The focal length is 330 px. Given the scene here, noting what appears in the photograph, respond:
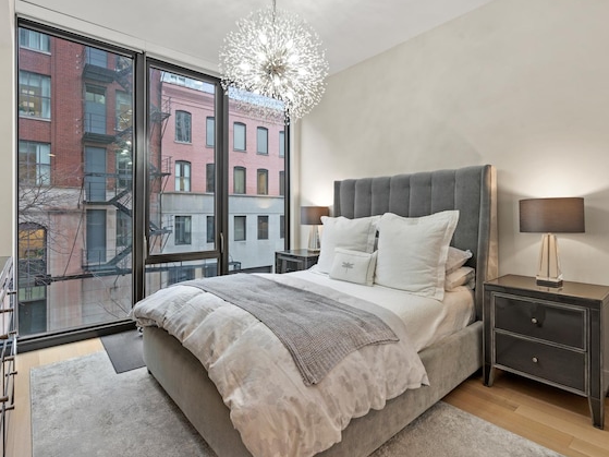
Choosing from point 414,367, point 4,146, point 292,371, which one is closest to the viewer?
point 292,371

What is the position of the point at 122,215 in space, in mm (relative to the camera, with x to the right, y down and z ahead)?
(-1901, -137, 3481)

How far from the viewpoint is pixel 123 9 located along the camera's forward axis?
9.64ft

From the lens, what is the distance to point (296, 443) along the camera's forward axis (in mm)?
1220

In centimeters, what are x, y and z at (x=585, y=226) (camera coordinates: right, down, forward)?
(199, -2, 237)

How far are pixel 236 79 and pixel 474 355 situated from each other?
2.70m

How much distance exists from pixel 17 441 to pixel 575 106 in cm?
407

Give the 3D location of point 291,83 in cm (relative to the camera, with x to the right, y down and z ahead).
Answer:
(-10, -107, 247)

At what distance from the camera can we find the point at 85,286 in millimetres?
3313

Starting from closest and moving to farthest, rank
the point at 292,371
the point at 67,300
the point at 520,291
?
1. the point at 292,371
2. the point at 520,291
3. the point at 67,300

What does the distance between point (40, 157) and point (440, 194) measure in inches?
143

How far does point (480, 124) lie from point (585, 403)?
2.16 metres

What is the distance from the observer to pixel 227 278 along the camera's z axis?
2.61 meters

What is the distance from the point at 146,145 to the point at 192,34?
123 cm

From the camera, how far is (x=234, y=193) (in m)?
4.27

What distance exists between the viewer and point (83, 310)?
331cm

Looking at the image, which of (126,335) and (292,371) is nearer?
(292,371)

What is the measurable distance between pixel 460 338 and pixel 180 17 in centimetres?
355

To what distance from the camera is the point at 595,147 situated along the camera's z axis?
2312 millimetres

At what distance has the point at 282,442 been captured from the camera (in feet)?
3.91

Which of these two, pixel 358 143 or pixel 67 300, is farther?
pixel 358 143

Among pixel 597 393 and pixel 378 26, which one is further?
pixel 378 26

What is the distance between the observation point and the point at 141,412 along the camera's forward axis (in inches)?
80.8
